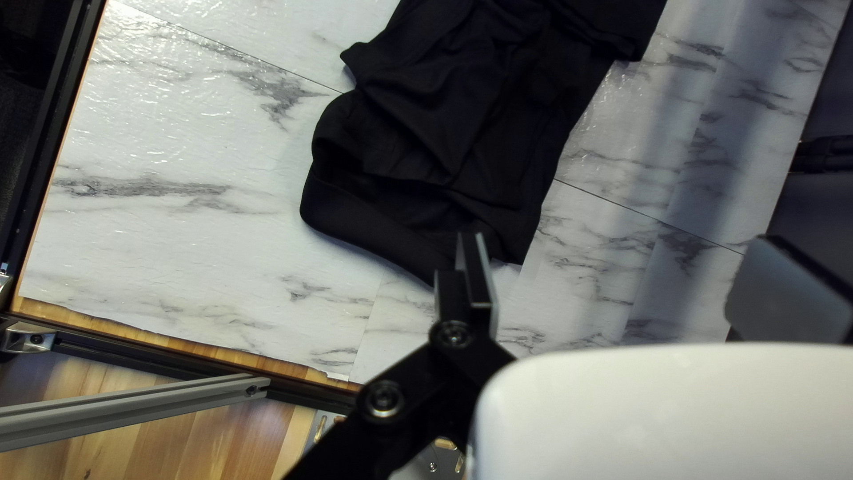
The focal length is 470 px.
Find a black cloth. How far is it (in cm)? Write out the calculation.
Position in the image: (478, 72)
Edges: (350, 48), (561, 149)
Size in pixels = √((561 − 350)² + (149 − 48)²) = 234 px
Actual size ≈ 24.1 cm
Distance = focal length × actual size / size in pixels = 470 × 24.1 / 234 = 48.4 cm
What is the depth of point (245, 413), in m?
0.472
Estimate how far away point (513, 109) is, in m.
0.486
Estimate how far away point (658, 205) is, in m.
0.564
